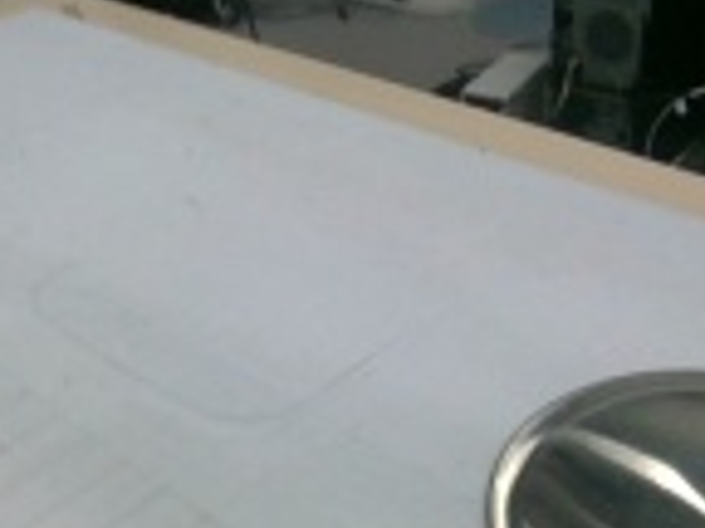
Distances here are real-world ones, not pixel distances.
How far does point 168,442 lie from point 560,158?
10.27 inches

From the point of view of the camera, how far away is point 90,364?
1.284 ft

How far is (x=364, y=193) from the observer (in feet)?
1.640

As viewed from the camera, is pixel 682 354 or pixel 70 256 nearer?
pixel 682 354

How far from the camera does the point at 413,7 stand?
2681 mm

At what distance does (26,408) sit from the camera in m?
0.370

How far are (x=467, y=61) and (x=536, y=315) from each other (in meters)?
2.031

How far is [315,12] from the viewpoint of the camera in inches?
105.79

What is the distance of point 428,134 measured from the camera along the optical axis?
1.814 feet

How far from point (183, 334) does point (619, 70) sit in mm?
1425

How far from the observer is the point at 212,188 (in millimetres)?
509

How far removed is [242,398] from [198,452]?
1.23 inches

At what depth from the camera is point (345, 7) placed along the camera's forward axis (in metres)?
2.702

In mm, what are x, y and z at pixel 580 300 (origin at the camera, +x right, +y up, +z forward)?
(87, -15, 418)

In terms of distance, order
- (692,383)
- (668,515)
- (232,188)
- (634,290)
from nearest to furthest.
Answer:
(668,515) → (692,383) → (634,290) → (232,188)

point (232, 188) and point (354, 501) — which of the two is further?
point (232, 188)

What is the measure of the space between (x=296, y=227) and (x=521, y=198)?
0.103 meters

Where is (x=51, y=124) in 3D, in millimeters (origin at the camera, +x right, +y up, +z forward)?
(-165, 76, 579)

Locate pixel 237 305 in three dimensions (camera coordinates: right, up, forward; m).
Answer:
(-0.047, -0.017, 0.423)

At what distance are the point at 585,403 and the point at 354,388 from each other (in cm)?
7.8

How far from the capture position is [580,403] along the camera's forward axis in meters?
0.361

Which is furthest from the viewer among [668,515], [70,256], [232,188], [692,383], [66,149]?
[66,149]

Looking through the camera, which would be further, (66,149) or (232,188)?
(66,149)
